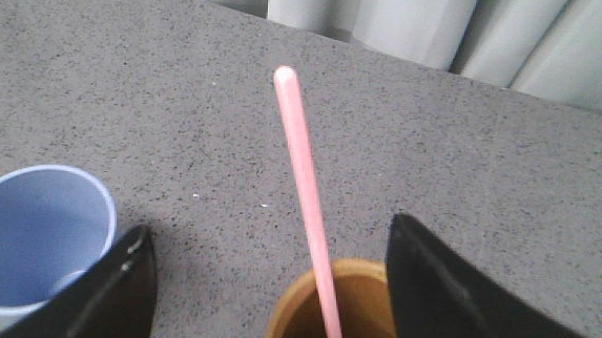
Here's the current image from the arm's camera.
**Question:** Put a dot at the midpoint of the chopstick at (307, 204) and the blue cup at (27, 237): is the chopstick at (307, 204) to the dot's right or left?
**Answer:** Right.

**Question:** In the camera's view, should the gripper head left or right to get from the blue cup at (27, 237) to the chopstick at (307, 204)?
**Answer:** Right.

